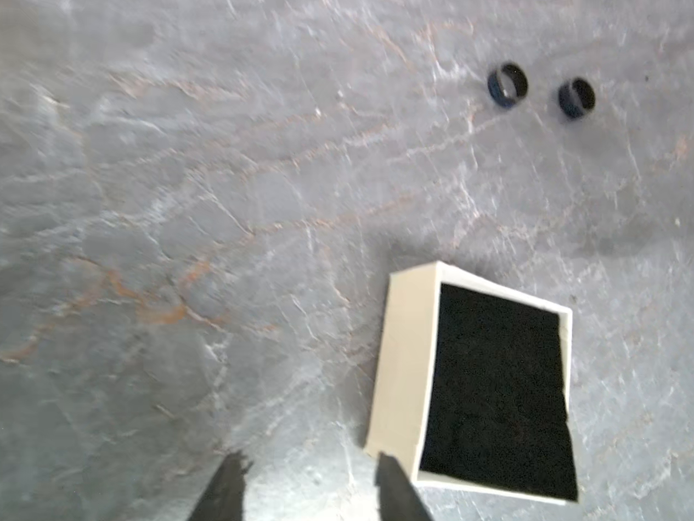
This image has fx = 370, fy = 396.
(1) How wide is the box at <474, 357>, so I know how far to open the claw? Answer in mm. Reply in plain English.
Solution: The physical width of the box at <474, 357> comes out to 77 millimetres.
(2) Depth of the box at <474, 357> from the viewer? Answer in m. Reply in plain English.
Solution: The camera is separated from the box at <474, 357> by 0.146 metres.
